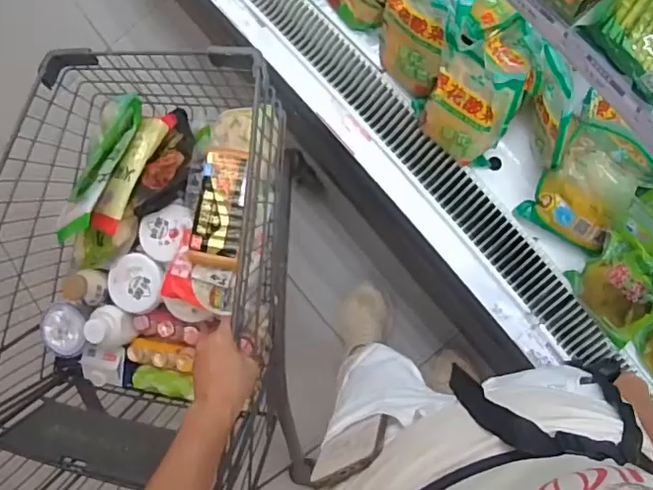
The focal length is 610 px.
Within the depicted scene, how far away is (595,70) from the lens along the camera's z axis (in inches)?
25.14

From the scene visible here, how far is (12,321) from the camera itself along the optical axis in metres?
0.90

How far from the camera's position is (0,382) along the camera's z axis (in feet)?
2.92

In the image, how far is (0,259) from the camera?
0.83 m

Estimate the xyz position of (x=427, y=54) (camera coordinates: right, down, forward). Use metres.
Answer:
(0.162, -0.298, 0.922)

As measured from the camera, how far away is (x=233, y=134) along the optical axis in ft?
3.15

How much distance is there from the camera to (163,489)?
0.50 meters

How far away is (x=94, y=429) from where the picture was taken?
83.6 centimetres

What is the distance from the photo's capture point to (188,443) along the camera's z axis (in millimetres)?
560

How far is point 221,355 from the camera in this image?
64.0 centimetres
